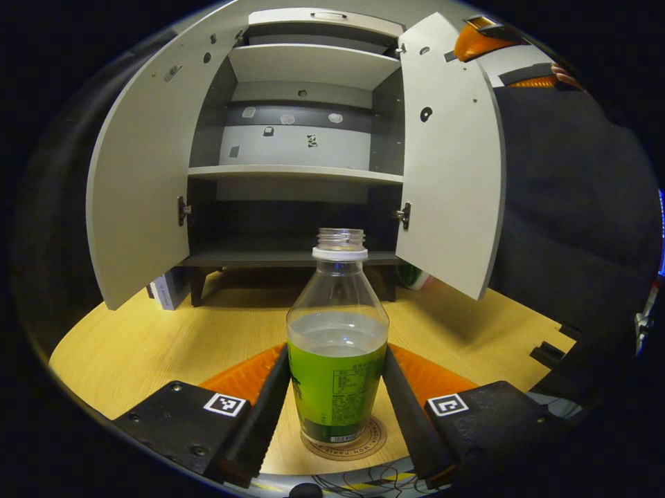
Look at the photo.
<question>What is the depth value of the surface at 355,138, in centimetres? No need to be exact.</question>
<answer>approximately 65 cm</answer>
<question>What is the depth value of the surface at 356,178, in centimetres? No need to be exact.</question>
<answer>approximately 44 cm</answer>
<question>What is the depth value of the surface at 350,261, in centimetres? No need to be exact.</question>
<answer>approximately 11 cm</answer>
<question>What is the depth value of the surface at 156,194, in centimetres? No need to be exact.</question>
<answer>approximately 23 cm</answer>
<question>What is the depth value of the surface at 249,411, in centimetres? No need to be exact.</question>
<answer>approximately 6 cm</answer>
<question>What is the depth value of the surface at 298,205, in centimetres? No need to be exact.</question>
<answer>approximately 64 cm</answer>
